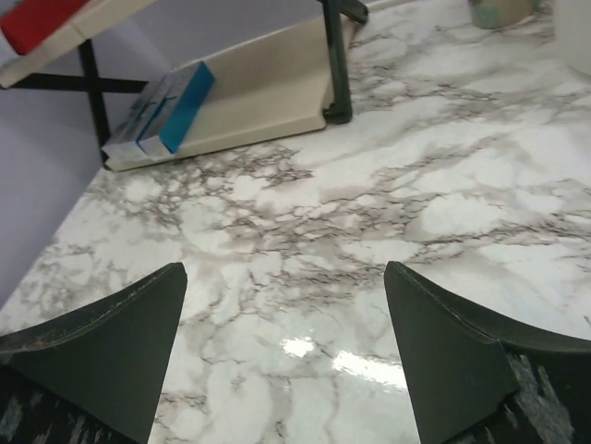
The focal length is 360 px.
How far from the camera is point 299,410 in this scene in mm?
289

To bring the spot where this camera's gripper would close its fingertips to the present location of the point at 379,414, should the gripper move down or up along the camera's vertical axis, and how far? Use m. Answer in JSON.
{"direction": "down", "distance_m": 0.118}

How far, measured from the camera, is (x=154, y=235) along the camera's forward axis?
52.6 cm

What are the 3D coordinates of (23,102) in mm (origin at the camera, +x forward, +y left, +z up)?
(669, 513, 227)

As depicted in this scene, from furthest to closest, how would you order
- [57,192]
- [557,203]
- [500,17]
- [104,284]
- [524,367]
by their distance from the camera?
[57,192] → [104,284] → [500,17] → [557,203] → [524,367]

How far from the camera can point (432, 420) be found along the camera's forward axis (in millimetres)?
98

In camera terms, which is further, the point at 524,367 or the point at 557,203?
the point at 557,203

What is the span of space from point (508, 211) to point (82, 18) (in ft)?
1.583

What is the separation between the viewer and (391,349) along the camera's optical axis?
0.281 meters

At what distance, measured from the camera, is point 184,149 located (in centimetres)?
57.4

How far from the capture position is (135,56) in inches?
33.02

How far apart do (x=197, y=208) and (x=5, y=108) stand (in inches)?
17.83

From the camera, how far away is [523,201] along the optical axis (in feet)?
0.960

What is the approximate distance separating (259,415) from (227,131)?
379mm

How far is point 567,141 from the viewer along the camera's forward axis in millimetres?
302

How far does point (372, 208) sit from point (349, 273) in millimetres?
72

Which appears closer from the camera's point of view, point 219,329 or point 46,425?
point 46,425

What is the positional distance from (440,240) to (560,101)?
17.2 centimetres

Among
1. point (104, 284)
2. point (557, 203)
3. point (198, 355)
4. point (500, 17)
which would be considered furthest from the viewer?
point (104, 284)

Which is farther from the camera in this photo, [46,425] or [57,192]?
[57,192]

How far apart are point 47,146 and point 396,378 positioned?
0.763 m

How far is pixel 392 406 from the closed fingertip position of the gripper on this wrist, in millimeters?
173

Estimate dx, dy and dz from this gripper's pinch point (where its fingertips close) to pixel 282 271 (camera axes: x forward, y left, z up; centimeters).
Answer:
(22.6, 1.0, -2.9)

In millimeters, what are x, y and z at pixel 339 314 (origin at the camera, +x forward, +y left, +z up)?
(318, -36, -79)

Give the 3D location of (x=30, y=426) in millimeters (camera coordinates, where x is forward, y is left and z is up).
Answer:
(66, 49, -37)

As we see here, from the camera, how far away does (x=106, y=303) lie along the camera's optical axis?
0.329 feet

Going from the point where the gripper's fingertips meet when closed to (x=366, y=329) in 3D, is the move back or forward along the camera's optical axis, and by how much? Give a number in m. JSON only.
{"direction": "forward", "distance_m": 0.149}
